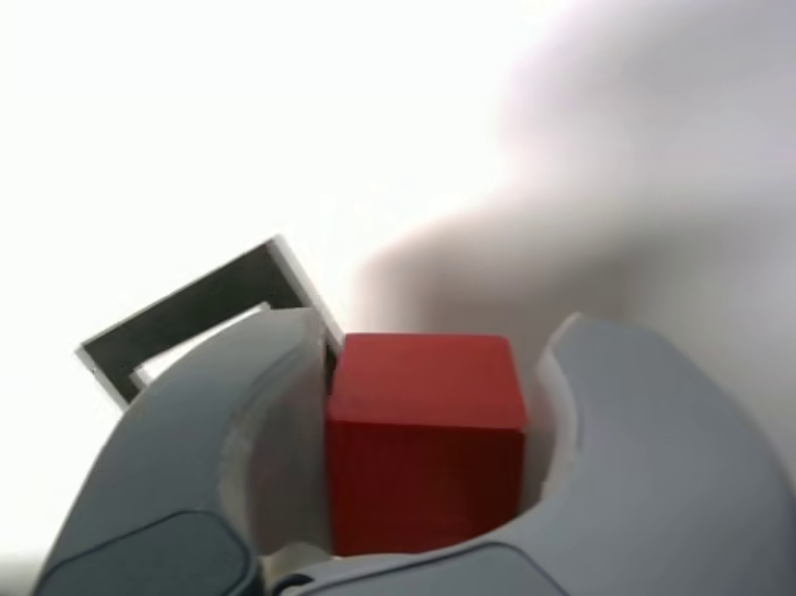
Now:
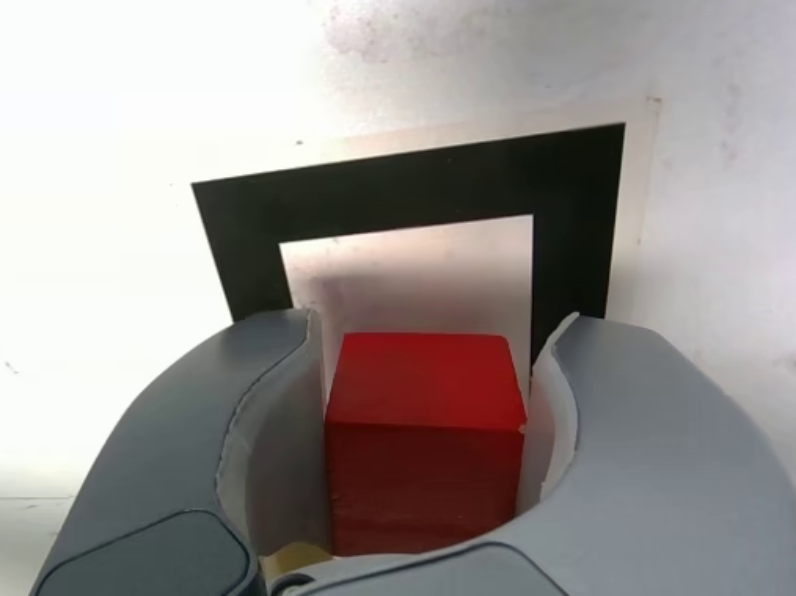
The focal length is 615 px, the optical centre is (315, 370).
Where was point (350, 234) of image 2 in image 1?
[172, 347]
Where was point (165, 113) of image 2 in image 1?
[47, 311]
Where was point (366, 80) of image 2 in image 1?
[133, 261]
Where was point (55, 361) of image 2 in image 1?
[56, 476]
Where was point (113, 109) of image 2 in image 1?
[23, 317]
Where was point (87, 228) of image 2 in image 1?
[38, 387]
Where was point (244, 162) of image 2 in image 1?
[96, 324]
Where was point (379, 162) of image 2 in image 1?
[163, 301]
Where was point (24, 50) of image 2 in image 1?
out of view
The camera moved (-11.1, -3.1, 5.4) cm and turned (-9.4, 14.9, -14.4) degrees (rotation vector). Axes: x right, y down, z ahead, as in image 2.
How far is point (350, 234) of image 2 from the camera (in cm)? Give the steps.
In image 1: (172, 347)
Lens distortion: small
Corrected for the turn = (172, 347) rotated by (9.4, -14.9, 14.4) degrees = (9, 176)
Parallax in x = 9 - 350 = -341 px
Pixels from centre = 9 - 315 = -306 px
Depth = (focal length * move right - pixels from centre * move ahead) / parallax = (615 * (-11.1) - (-306) * 5.4) / (-341) = (-6826.5 - (-1652.4)) / (-341) = -5174.1 / (-341) = 15.2 cm
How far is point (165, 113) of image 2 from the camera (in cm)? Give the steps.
In image 1: (47, 311)
Lens distortion: small
Corrected for the turn = (47, 311) rotated by (9.4, -14.9, 14.4) degrees = (-145, 85)
Parallax in x = -145 - 165 = -310 px
Pixels from centre = -145 - 315 = -460 px
Depth = (focal length * move right - pixels from centre * move ahead) / parallax = (615 * (-11.1) - (-460) * 5.4) / (-310) = (-6826.5 - (-2484)) / (-310) = -4342.5 / (-310) = 14.0 cm
